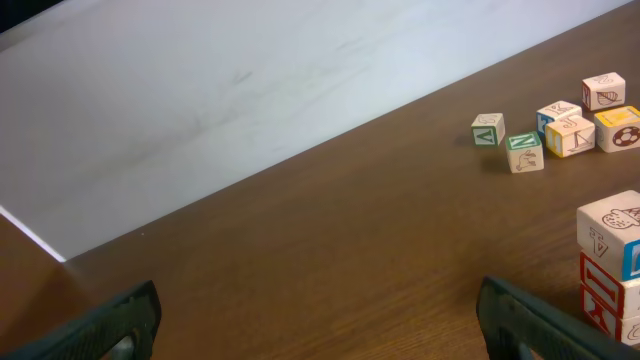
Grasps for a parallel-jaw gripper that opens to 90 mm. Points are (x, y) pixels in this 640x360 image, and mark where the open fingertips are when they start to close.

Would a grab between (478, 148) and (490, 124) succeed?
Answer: Yes

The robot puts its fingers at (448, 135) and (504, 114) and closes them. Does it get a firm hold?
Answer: No

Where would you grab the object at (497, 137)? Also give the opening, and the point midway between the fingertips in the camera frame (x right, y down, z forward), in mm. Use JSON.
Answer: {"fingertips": [[469, 136], [512, 136]], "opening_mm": 52, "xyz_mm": [217, -58, 415]}

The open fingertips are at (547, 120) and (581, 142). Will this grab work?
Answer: No

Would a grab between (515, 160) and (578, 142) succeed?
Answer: No

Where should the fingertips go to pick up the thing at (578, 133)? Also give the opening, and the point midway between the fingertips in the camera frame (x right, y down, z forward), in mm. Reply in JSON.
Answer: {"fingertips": [[532, 137], [596, 125]], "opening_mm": 60, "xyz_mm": [275, -56, 364]}

